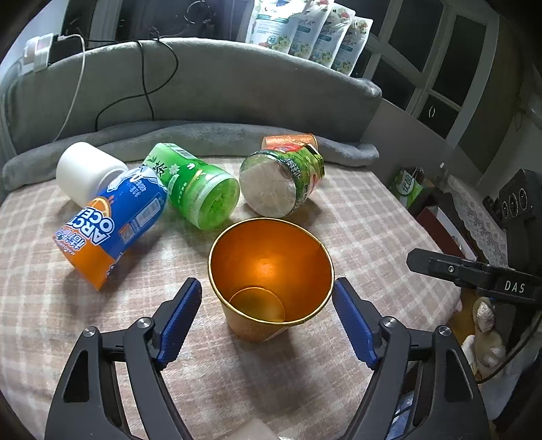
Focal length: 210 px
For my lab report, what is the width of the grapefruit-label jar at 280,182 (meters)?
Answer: 0.076 meters
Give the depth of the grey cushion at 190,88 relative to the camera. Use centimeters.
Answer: 26.4 centimeters
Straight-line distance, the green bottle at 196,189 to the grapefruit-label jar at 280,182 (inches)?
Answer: 3.4 inches
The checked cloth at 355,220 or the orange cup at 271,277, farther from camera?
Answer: the checked cloth
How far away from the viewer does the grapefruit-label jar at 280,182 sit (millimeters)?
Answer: 216 millimeters
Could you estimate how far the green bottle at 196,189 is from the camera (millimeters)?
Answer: 182 millimeters
